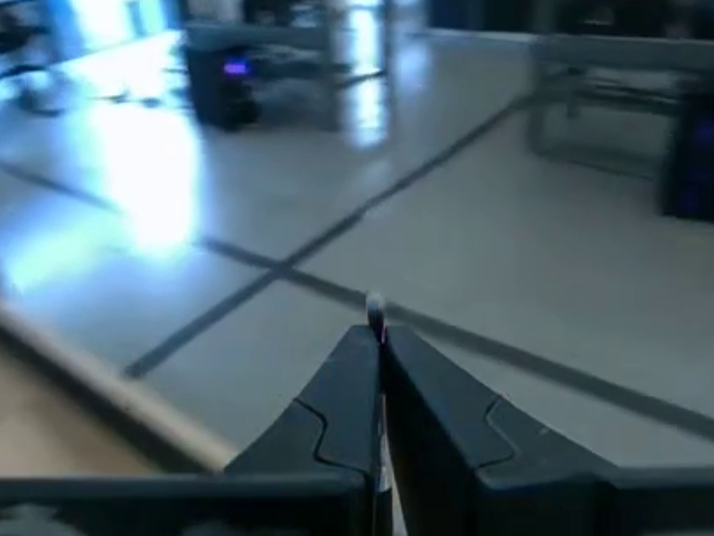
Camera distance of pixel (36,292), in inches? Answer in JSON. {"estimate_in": 82.9}
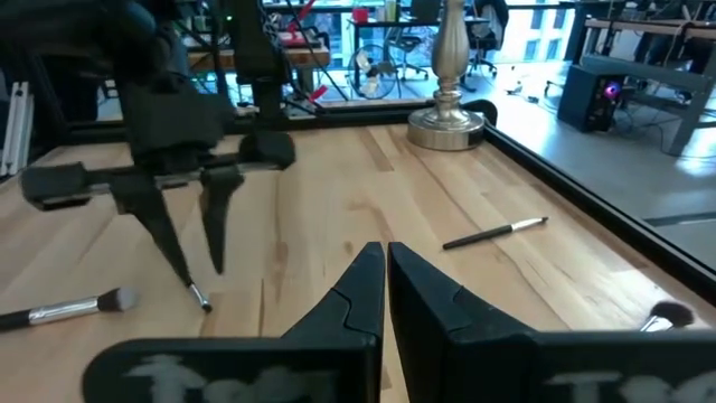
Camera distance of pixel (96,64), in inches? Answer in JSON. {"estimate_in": 9.4}
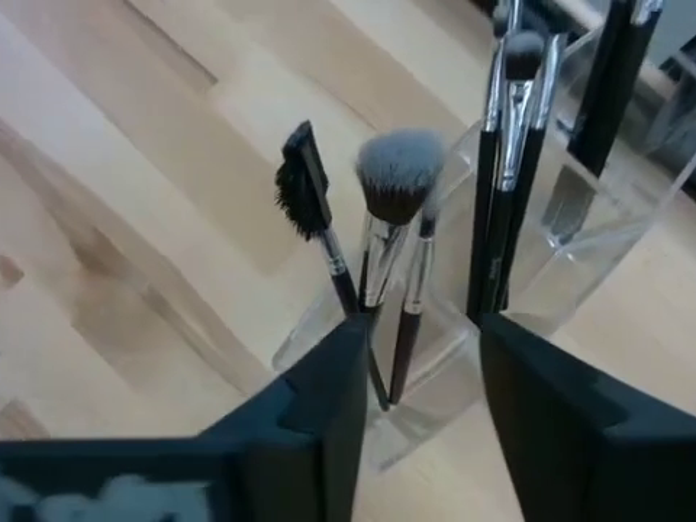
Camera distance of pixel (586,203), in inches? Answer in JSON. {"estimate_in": 8.1}
